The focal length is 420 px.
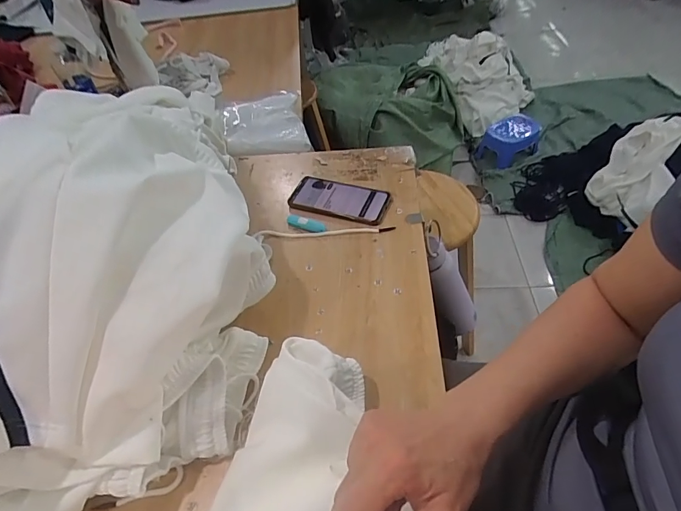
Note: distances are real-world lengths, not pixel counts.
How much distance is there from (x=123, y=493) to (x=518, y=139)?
1931 mm

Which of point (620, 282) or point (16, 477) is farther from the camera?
point (16, 477)

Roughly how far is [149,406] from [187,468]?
9.0 cm

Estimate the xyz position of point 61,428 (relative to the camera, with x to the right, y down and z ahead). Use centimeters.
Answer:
(-24.2, 15.0, 36.5)

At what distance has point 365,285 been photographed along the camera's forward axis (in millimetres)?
595

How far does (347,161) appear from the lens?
791 millimetres

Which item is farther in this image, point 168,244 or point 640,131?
point 640,131

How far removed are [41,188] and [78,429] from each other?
0.21m

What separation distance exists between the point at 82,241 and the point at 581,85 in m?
2.44

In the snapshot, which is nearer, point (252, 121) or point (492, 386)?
point (492, 386)

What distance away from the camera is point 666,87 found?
6.755 feet

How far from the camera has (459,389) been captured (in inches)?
12.79

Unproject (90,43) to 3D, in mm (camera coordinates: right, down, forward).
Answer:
(-514, -437, 866)

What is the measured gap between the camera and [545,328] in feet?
1.17

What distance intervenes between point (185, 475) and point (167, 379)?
108mm

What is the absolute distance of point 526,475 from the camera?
1.264 ft

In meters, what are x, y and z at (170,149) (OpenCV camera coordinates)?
(-0.208, -0.130, 0.514)

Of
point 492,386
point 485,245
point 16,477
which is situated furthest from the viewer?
point 485,245

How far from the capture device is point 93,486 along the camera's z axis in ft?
1.27

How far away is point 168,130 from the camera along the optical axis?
0.53 meters

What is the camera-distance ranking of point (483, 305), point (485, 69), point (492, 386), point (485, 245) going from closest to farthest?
point (492, 386) < point (483, 305) < point (485, 245) < point (485, 69)

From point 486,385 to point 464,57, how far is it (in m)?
1.99

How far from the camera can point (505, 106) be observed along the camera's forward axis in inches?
78.97
